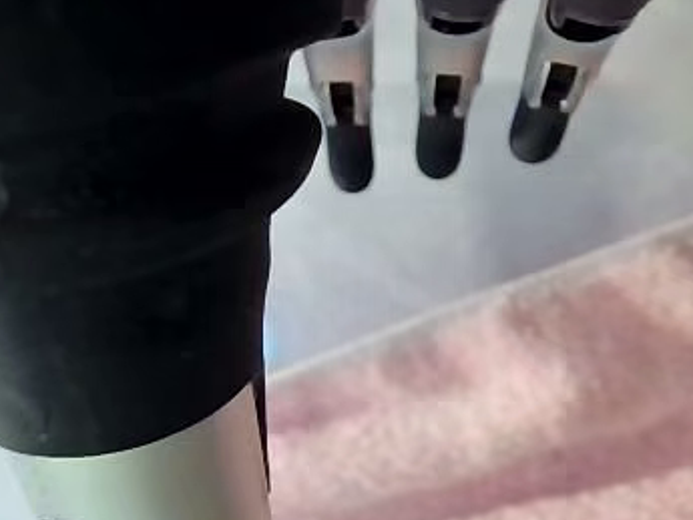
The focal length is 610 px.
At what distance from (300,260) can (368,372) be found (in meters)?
0.094

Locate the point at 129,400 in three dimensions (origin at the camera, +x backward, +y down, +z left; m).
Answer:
(-0.069, 0.015, 0.023)

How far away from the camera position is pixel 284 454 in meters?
0.272

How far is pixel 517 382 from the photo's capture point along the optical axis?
0.763ft

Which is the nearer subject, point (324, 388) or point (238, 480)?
point (238, 480)

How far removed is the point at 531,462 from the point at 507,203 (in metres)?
0.127

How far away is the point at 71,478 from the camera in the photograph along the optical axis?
7.4cm

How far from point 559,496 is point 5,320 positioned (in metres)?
0.231

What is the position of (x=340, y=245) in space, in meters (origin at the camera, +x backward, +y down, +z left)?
(-0.324, -0.008, 0.003)

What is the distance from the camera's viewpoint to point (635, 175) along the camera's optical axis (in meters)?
0.284

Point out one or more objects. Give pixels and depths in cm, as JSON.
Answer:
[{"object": "towel", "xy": [679, 504], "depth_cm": 22.4}]

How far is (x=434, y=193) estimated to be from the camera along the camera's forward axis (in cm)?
30.9

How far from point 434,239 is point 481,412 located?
0.102 meters

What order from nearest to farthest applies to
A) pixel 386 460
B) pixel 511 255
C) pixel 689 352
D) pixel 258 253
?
pixel 258 253, pixel 689 352, pixel 386 460, pixel 511 255

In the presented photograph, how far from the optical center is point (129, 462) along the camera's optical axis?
0.074 metres

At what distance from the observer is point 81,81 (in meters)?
0.049

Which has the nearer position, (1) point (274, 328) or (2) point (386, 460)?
(2) point (386, 460)

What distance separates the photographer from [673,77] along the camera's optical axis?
0.277m
